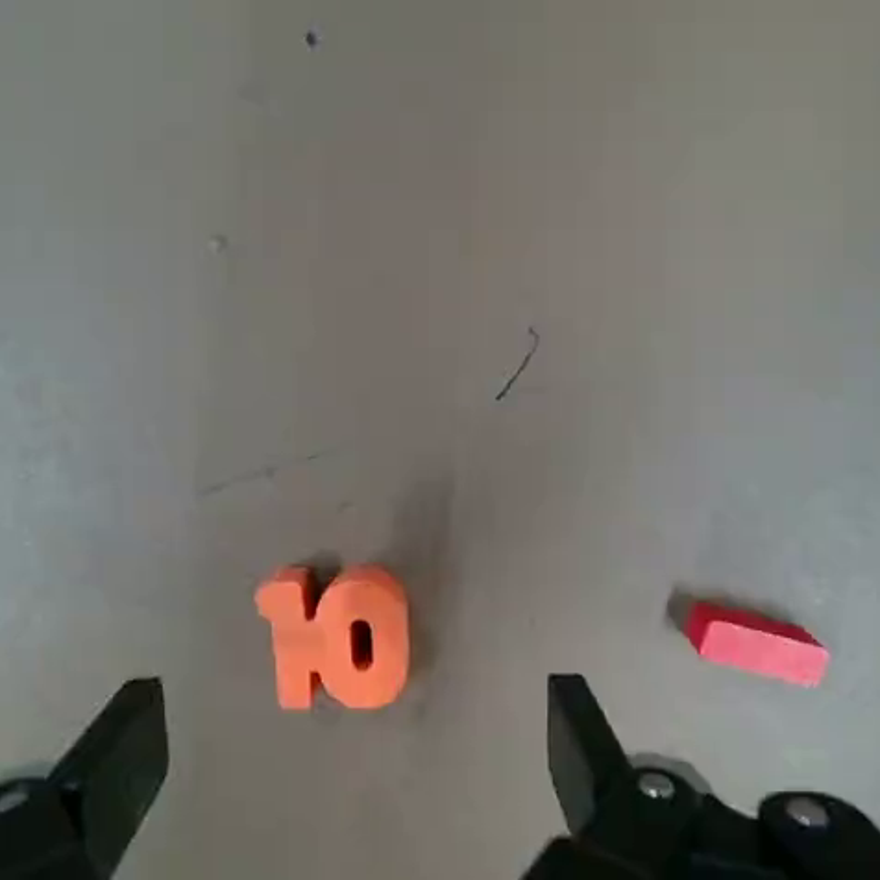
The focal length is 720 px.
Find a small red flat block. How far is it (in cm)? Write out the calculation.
Location: (757, 646)
Endpoints: (749, 672), (764, 615)
Apparent size = sqrt((764 - 749)^2 + (672 - 615)^2) = 59 px
Real size: about 1.6 cm
Depth = focal length * real size / apparent size = 720 * 1.6 / 59 = 19.5 cm
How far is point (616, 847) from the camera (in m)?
0.084
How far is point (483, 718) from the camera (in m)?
0.203
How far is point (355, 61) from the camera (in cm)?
17.8
